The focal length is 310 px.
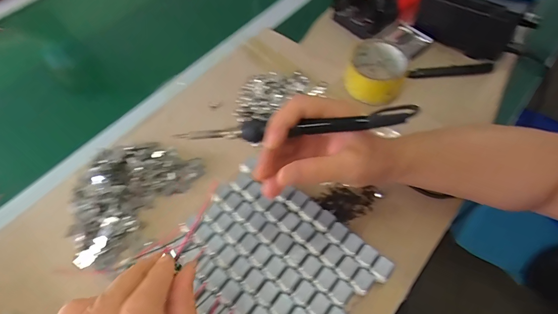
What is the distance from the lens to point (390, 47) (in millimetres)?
456

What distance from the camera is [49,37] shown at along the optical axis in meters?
1.065

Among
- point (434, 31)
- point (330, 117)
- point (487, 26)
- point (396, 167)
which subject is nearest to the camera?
point (330, 117)

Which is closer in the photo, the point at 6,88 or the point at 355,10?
the point at 355,10

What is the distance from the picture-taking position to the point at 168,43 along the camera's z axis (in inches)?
51.56

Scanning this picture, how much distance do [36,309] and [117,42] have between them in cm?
113.0

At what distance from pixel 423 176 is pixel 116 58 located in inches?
50.00

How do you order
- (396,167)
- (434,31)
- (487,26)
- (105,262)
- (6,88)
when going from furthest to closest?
(6,88) → (434,31) → (487,26) → (105,262) → (396,167)

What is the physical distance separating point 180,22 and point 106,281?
1.165m

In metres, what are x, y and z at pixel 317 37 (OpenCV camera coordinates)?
(0.072, -0.223, 0.584)

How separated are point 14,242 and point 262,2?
1138 mm

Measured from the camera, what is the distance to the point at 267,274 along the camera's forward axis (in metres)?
0.335

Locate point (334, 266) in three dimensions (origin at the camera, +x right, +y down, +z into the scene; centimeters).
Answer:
(6.0, 11.7, 33.7)

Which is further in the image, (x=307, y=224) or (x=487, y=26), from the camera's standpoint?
(x=487, y=26)

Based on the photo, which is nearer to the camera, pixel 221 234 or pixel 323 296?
pixel 323 296

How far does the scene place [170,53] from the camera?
4.370 ft

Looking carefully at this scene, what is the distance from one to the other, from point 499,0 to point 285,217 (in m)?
0.420

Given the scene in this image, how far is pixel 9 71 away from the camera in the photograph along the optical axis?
3.450ft

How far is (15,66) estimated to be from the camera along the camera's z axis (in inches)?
41.43

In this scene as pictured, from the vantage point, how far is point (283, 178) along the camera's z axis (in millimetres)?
256

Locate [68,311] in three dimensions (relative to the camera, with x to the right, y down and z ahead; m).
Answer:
(-0.117, 0.086, 0.174)

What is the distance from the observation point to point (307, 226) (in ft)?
1.183
